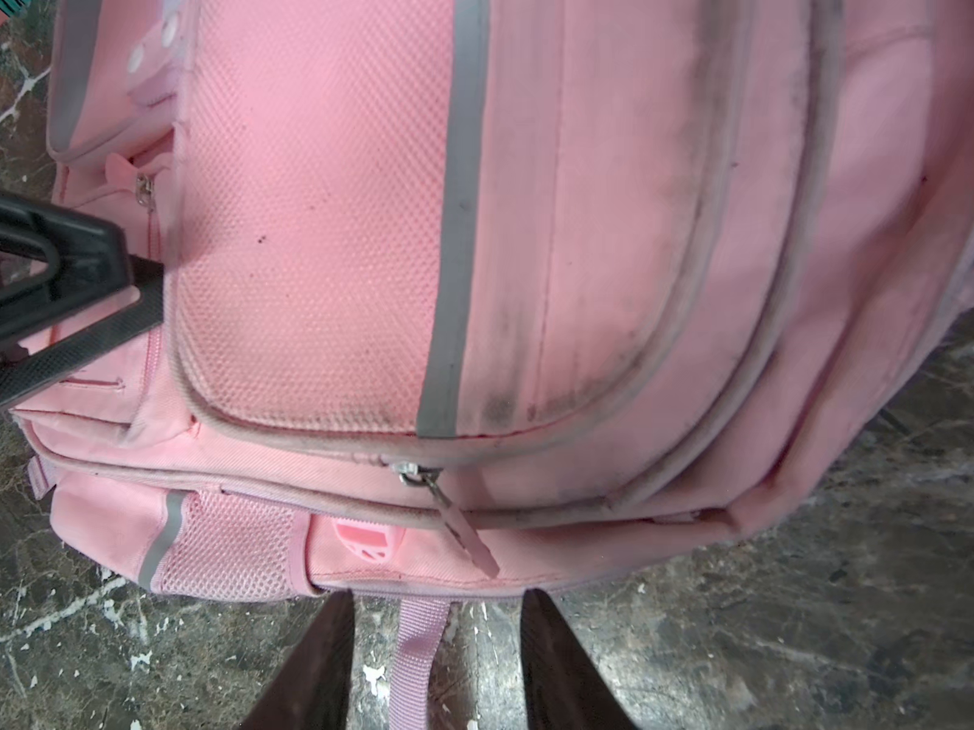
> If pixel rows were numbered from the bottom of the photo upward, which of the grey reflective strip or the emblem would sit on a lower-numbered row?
the emblem
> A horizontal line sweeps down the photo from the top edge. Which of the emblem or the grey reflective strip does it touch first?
the grey reflective strip
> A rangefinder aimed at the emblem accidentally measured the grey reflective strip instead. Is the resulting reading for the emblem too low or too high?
too low
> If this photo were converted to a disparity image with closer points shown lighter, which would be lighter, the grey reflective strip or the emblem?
the grey reflective strip
